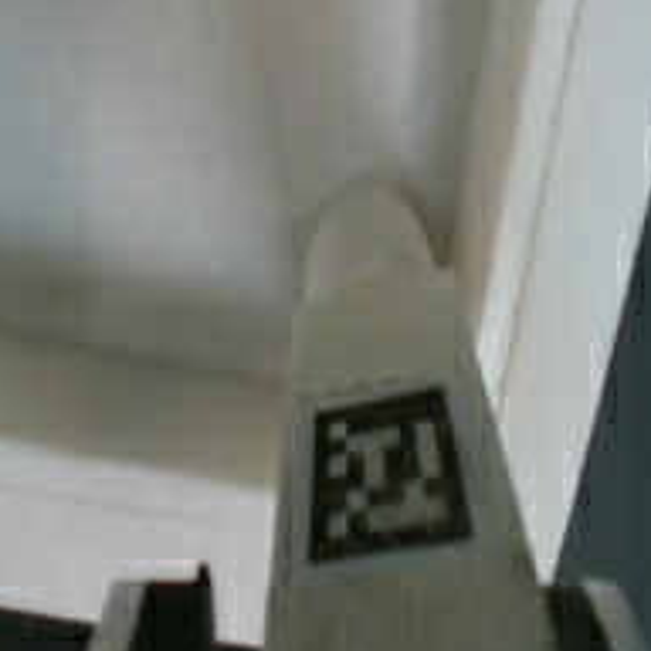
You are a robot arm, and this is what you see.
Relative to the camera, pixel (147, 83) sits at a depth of 12.1 cm.
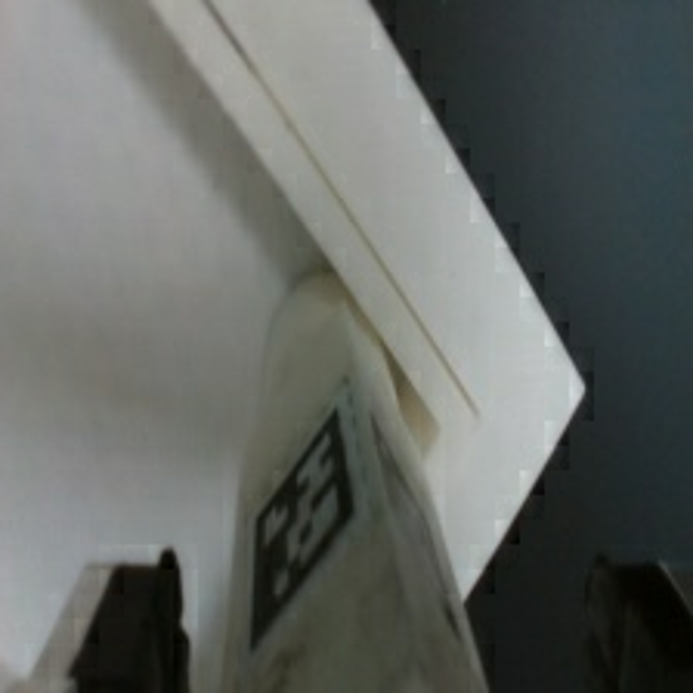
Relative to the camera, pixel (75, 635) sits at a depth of 7.0 cm.
